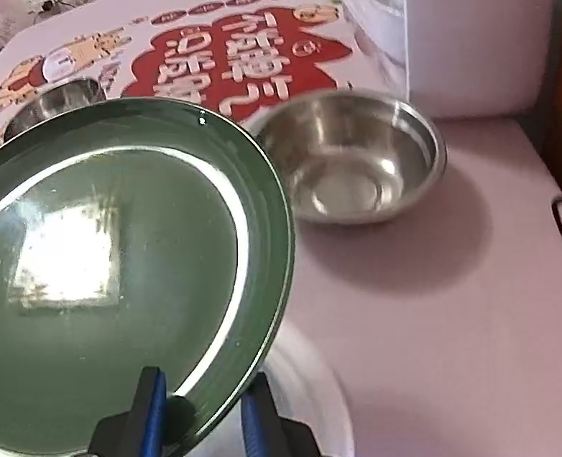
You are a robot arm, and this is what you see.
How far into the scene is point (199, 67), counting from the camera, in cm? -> Approximately 53.9 cm
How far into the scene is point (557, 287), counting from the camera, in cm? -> Approximately 27.0 cm
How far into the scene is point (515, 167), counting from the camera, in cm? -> Approximately 35.0 cm
